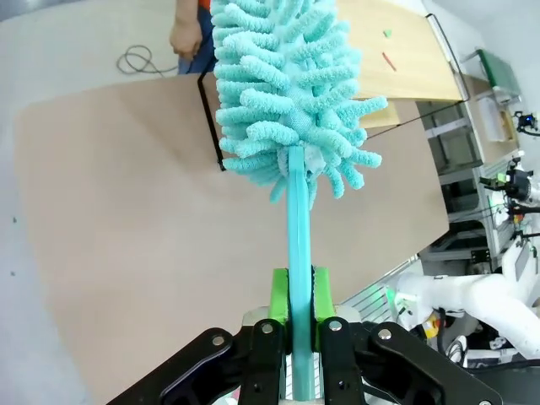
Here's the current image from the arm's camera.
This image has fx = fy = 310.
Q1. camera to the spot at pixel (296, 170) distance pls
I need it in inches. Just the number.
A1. 5.3

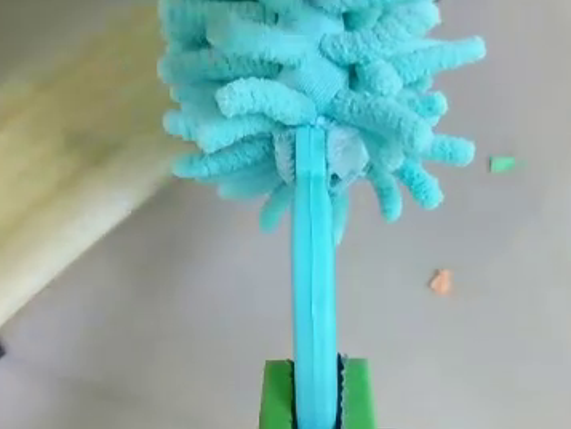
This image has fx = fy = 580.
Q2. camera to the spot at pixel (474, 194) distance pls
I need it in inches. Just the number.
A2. 16.4

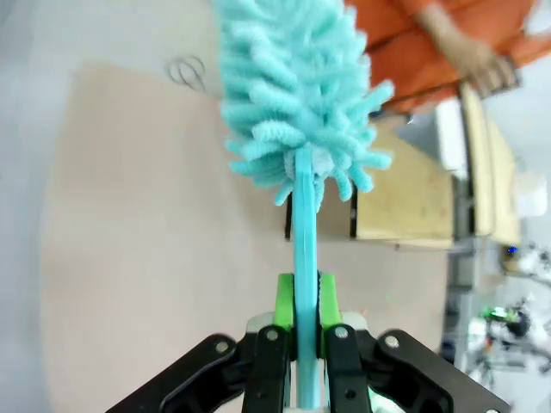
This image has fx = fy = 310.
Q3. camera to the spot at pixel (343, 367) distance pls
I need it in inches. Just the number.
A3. 3.4

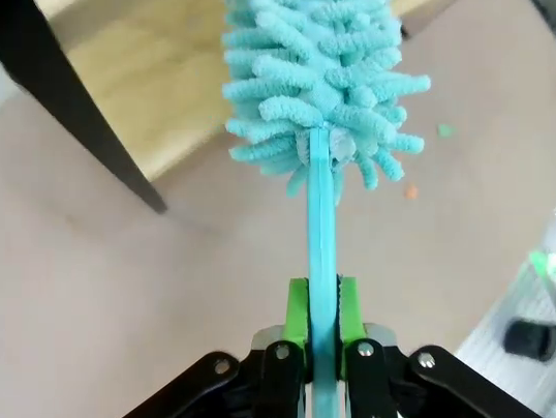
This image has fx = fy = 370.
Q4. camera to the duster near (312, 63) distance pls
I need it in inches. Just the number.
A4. 4.9

